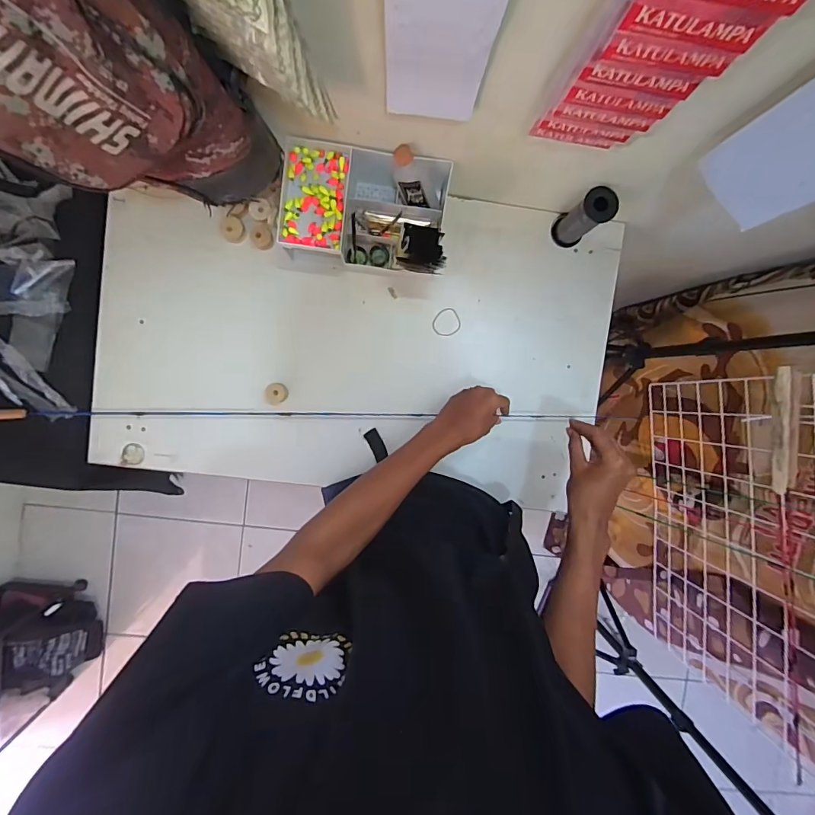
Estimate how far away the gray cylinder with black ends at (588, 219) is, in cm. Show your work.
Endpoints: (554, 243), (615, 192)
Actual size ≈ 12.1 cm
Size in pixels = sqrt((615 - 554)^2 + (243 - 192)^2) = 80 px
Focal length ≈ 430 px
Depth = focal length * actual size / size in pixels = 430 * 12.1 / 80 = 65.0 cm
